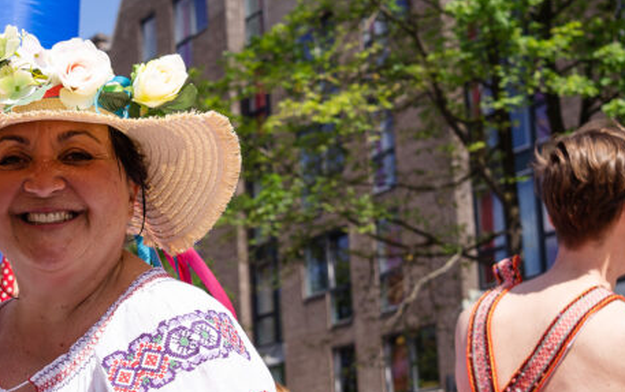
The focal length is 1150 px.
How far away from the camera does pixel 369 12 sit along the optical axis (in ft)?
46.5

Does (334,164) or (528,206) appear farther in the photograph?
(528,206)

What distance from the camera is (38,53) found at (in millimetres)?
1985

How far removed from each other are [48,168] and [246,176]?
13.0 metres

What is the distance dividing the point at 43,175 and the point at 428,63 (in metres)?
11.8

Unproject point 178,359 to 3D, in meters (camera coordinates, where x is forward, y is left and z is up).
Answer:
(1.71, 0.20, -0.25)

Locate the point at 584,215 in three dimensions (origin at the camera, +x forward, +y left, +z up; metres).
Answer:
(2.91, -0.66, -0.05)

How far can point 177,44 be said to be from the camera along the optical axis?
33.2 metres

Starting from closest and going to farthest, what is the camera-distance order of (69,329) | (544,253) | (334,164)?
(69,329) → (334,164) → (544,253)

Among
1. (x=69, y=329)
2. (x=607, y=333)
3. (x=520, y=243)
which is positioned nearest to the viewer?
(x=69, y=329)

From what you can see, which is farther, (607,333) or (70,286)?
(607,333)

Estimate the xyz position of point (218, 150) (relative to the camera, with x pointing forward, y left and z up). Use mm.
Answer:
(2143, 175, 84)

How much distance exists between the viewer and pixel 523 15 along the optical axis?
13.1 metres

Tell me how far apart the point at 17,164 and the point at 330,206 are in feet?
39.3

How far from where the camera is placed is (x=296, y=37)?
15.3 m

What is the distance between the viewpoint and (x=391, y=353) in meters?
26.9

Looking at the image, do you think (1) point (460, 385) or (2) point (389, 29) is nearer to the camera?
(1) point (460, 385)

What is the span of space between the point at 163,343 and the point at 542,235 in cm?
2230

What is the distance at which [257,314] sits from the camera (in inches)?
1210

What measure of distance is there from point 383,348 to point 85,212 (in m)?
25.3

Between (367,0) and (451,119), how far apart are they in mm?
1785

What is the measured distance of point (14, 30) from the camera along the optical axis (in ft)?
6.69

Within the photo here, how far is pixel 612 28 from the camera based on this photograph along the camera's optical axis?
504 inches
